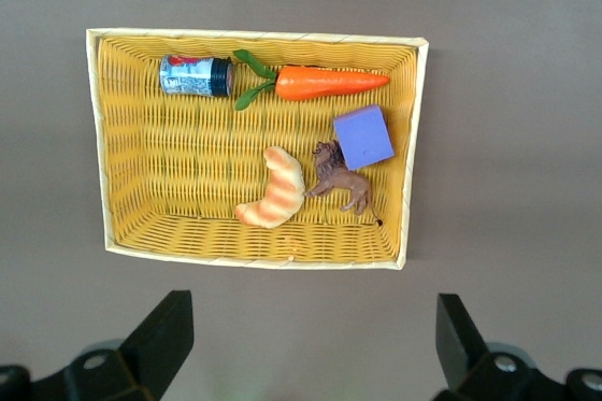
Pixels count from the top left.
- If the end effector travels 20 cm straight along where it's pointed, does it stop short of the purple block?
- Yes.
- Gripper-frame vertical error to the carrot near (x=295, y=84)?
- The gripper's vertical error to the carrot near (x=295, y=84), expressed in its own frame, is 10.1 cm up.
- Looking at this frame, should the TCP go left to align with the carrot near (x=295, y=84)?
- Yes.
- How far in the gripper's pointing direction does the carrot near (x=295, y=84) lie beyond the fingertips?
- 36.2 cm forward.
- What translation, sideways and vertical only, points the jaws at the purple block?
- 3.2 cm to the right and 4.8 cm up, roughly.
